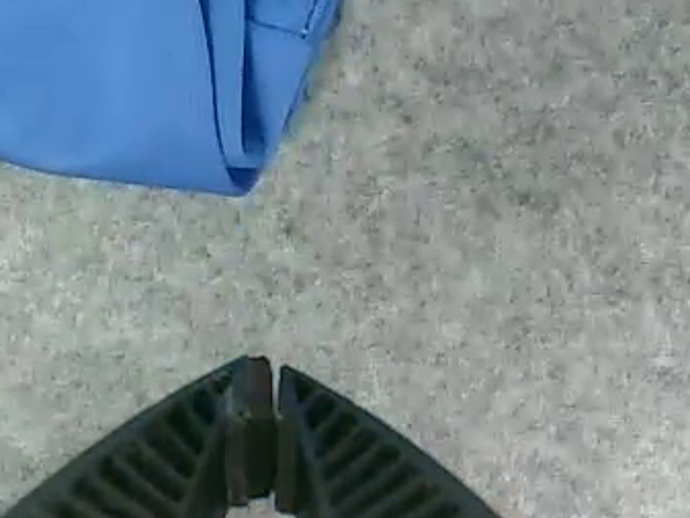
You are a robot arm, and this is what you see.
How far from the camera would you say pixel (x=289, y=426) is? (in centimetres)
It's about 11.9 cm away.
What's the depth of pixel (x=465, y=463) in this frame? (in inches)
Somewhere near 9.2 in.
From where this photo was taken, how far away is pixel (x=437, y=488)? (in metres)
It's 0.105 m away.
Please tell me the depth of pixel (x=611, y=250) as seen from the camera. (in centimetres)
Pixel (x=611, y=250) sits about 22.8 cm away.
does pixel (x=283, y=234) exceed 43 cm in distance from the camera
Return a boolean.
false
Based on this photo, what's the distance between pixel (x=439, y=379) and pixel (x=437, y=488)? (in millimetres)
The distance is about 124 mm.
